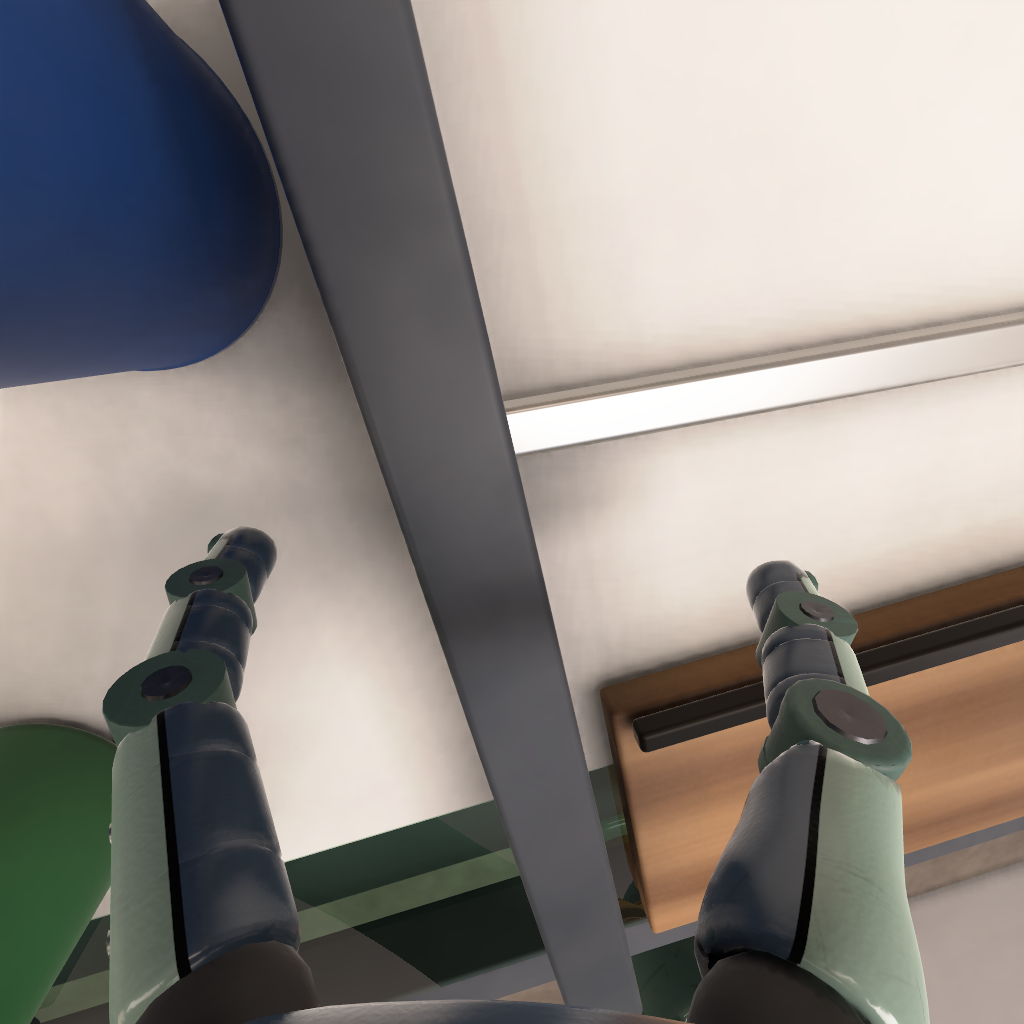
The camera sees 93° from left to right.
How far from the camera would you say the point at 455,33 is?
0.327 ft

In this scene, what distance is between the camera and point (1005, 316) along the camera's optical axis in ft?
0.438

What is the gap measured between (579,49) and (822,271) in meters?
0.080

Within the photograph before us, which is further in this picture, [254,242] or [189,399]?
[189,399]

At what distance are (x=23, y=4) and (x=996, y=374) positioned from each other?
21.4 cm

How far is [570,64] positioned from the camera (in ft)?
0.342

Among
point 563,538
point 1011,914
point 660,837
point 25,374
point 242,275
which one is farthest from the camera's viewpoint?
point 1011,914

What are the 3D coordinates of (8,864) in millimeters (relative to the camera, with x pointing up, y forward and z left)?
(-79, 109, 114)

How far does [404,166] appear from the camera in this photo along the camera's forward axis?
63 mm

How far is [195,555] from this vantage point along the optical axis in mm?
130

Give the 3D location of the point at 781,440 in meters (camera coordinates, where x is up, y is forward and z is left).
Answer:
(0.021, 0.143, -0.080)

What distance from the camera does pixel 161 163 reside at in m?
0.061

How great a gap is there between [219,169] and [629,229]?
0.086 m

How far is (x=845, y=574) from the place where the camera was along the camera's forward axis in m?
0.164

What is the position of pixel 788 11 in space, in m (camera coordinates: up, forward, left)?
(0.110, 0.106, -0.061)

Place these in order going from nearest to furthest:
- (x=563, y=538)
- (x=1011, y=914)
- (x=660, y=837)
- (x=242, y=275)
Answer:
(x=242, y=275), (x=563, y=538), (x=660, y=837), (x=1011, y=914)

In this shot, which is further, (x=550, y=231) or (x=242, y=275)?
(x=550, y=231)

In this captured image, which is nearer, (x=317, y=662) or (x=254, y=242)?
(x=254, y=242)

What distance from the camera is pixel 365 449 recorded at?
0.126 m

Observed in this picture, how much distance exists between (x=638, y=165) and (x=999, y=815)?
284 mm

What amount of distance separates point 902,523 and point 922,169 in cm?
10.1

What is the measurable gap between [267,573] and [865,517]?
17.3 cm

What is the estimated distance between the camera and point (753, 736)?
0.537ft
